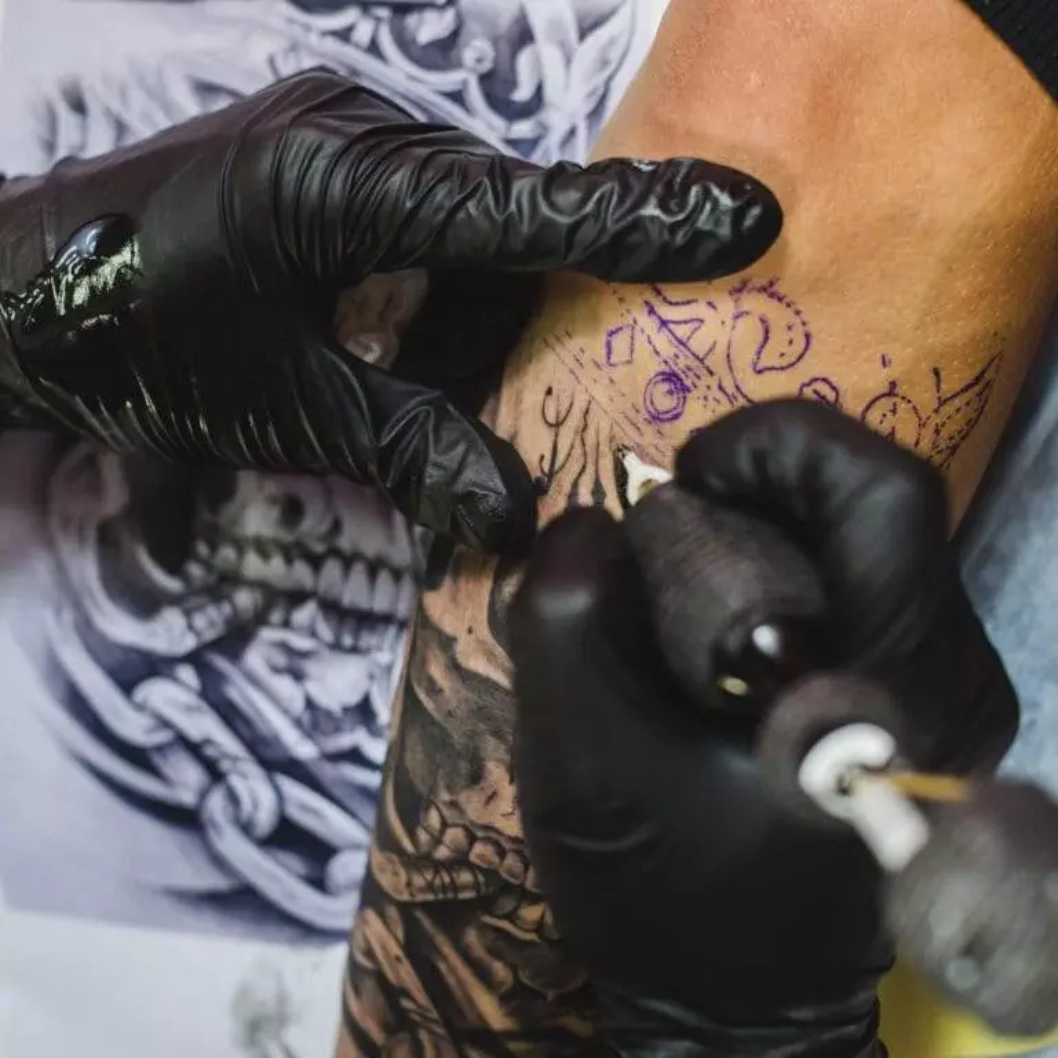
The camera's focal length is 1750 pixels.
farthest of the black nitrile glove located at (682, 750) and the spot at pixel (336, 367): the spot at pixel (336, 367)
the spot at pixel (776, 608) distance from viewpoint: 28.9 cm
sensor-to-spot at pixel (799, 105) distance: 35.0 cm
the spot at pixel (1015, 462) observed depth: 38.8 cm
